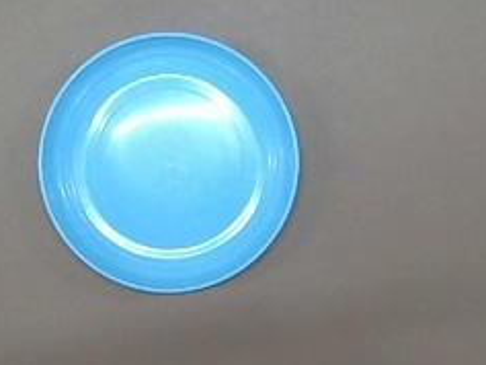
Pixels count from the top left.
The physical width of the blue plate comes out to 8 inches.
